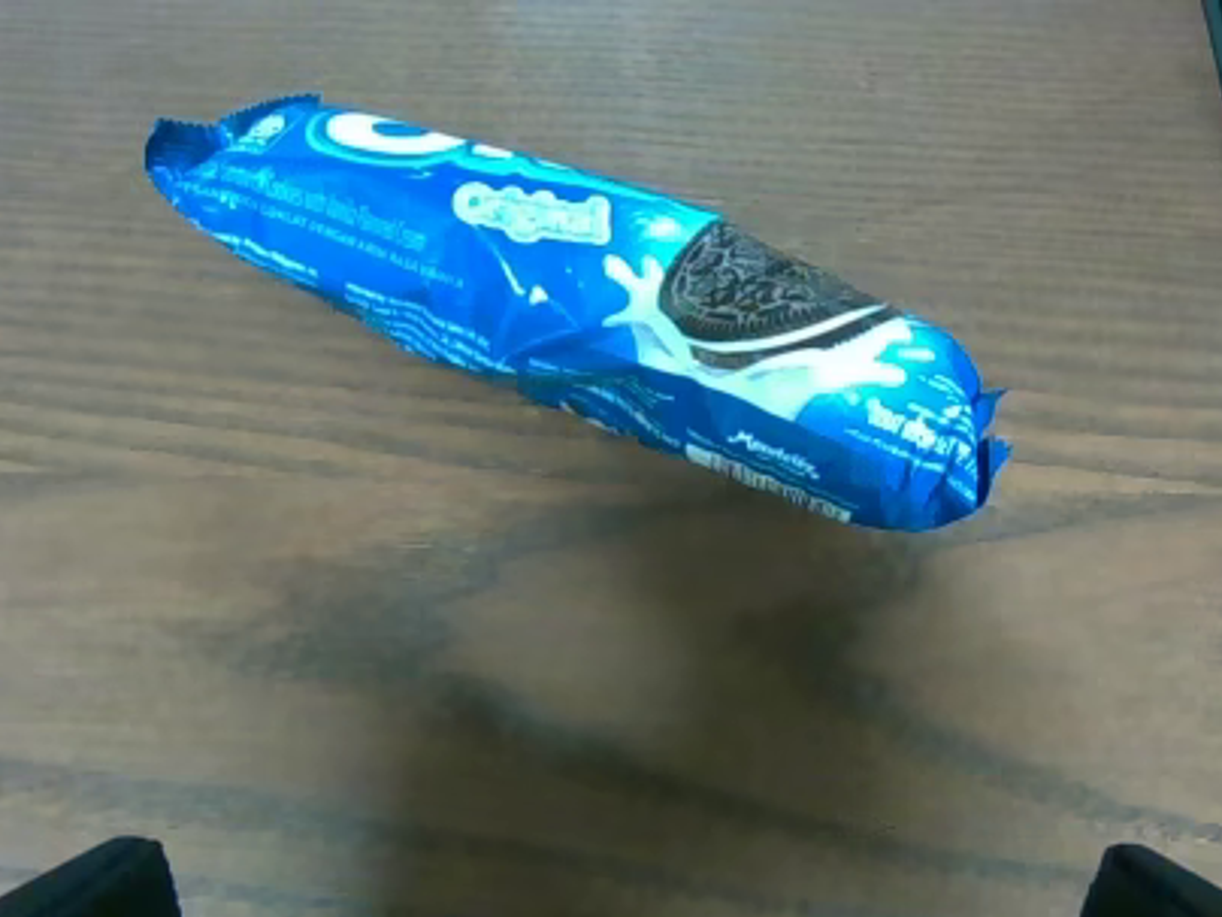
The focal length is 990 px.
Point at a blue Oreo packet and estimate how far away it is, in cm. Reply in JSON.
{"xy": [542, 273], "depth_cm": 19.4}
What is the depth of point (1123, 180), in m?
0.25
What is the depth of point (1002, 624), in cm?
20.6
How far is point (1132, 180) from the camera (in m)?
0.25
